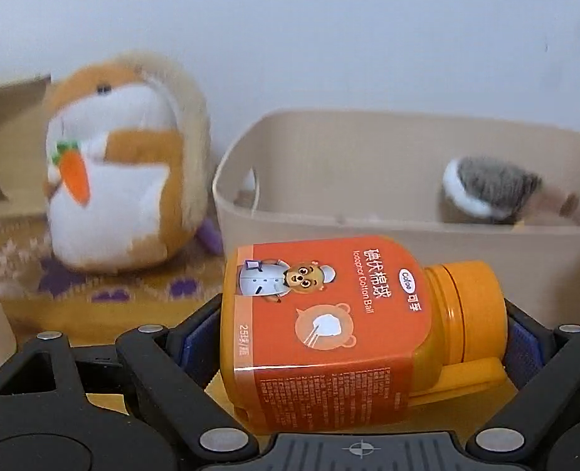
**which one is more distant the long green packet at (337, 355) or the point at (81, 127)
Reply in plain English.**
There isn't a long green packet in this view.

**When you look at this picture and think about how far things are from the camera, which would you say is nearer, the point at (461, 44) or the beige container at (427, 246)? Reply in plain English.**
It's the beige container at (427, 246).

